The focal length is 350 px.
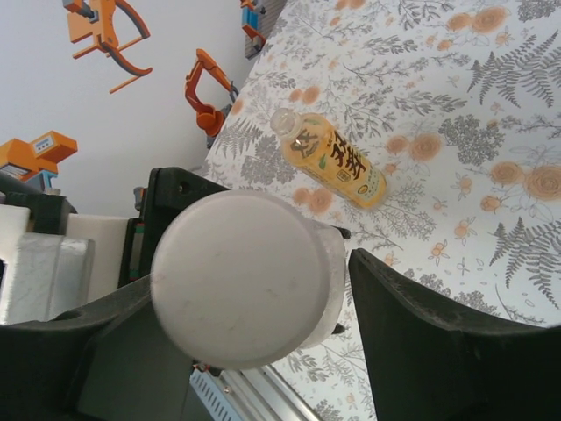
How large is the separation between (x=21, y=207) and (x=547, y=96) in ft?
1.631

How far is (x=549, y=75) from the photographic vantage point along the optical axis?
0.397 metres

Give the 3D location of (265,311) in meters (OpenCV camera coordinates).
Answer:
(-0.003, 0.021, 0.069)

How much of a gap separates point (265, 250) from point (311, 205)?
493 millimetres

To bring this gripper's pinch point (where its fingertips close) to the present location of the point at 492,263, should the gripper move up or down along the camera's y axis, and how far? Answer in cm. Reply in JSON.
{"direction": "down", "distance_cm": 4.0}

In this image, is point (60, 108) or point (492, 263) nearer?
point (492, 263)

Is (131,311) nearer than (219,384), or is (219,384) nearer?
(131,311)

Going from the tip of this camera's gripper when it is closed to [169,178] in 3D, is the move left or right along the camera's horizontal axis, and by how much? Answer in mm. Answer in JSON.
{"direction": "left", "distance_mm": 57}

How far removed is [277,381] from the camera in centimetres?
49.7

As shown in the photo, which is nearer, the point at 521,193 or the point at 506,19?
the point at 521,193

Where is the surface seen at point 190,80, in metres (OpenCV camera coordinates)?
(-0.212, -0.298, 0.794)

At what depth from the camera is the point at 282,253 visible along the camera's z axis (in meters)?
0.071

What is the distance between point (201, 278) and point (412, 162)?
0.451 m

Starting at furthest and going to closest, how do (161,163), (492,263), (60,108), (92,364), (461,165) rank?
1. (161,163)
2. (60,108)
3. (461,165)
4. (492,263)
5. (92,364)

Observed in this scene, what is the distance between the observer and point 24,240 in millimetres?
125

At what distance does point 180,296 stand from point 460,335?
0.177ft

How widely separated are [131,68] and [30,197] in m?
0.674

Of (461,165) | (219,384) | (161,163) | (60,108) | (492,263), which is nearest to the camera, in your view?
(492,263)

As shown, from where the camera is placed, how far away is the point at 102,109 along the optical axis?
27.42 inches

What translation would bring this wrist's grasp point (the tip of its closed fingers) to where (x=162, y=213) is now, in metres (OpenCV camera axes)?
(-0.063, -0.017, 0.038)

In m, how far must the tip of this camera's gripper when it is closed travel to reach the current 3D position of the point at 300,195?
0.438

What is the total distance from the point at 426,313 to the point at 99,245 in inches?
6.05

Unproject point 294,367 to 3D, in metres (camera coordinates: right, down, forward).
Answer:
(0.018, 0.223, 0.486)

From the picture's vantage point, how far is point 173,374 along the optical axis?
102mm

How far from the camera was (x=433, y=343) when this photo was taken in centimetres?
6.8

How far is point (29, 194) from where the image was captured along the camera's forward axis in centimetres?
13.4

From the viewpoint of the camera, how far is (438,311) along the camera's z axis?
0.079m
